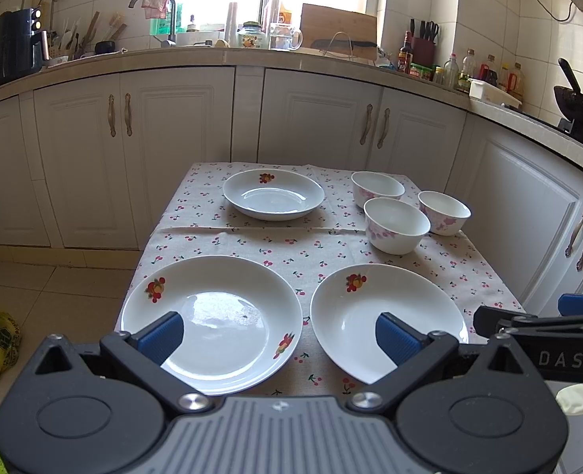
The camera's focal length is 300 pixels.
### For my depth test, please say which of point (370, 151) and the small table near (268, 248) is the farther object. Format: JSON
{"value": "point (370, 151)"}

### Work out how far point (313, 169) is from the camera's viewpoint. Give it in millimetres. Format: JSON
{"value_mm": 711}

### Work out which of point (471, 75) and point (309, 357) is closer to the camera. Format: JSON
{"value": "point (309, 357)"}

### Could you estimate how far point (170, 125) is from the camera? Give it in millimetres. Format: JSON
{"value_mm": 835}

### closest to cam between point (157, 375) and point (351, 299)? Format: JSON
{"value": "point (157, 375)"}

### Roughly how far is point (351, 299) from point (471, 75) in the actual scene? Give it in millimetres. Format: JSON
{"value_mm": 1286}

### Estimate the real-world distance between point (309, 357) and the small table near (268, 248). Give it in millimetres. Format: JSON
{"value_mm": 188}

